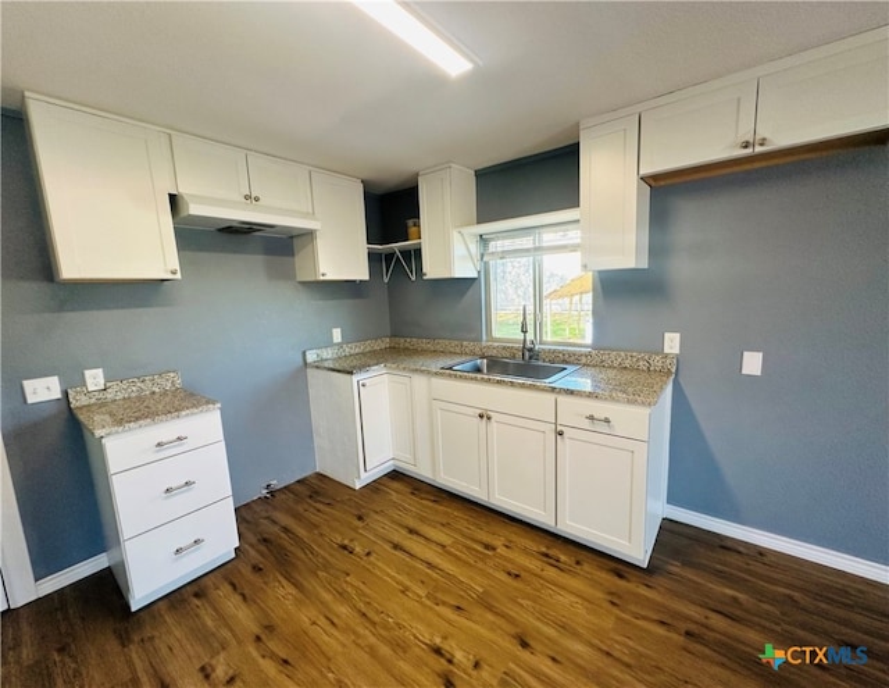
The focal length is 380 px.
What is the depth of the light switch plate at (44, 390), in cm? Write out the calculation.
Endpoints: (23, 392), (60, 386)
Real span ≈ 18.5 cm
Span in the image = √((60 − 23)² + (392 − 386)²) = 37 px
Depth = focal length × real span ÷ span in the image = 380 × 18.5 ÷ 37 = 190.0 cm
